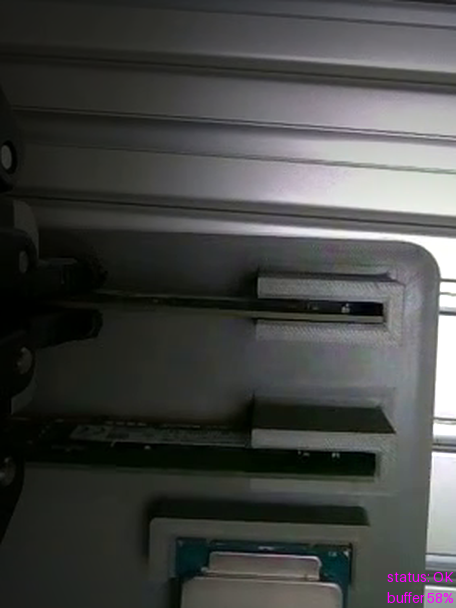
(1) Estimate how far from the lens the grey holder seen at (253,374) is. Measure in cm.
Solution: 17.5 cm
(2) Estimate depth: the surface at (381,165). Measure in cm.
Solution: 17.3 cm
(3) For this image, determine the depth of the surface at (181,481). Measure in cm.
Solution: 17.9 cm
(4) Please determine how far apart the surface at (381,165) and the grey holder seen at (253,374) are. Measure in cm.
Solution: 6.8 cm
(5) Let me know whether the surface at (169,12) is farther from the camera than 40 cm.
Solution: No
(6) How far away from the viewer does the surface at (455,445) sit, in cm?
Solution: 18.3 cm
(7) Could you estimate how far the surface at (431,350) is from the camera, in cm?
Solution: 17.3 cm
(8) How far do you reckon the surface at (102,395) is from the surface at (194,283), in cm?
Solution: 4.0 cm
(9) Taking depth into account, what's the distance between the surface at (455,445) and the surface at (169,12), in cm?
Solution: 14.7 cm
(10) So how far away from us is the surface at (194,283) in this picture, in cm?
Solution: 17.3 cm
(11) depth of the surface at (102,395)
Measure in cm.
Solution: 17.8 cm
